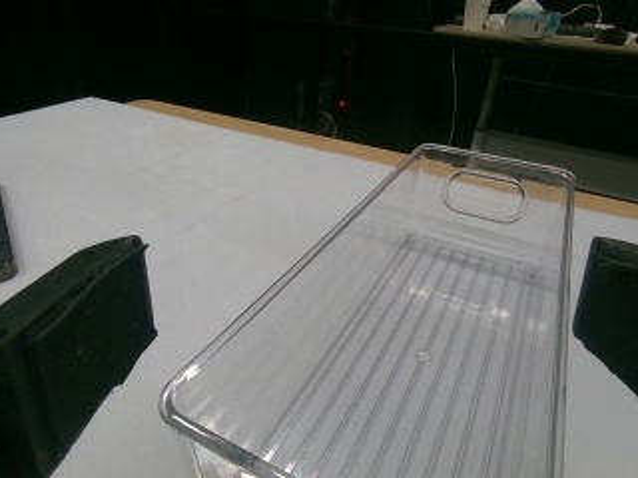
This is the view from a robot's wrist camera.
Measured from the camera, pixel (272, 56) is 1578 mm away.
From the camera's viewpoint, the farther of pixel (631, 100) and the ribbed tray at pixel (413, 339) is pixel (631, 100).
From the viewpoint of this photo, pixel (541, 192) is 278 mm away.
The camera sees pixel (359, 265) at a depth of 254 mm.
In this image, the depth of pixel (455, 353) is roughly 236 mm.
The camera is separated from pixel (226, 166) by 448 mm.
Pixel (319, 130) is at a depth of 2094 mm.
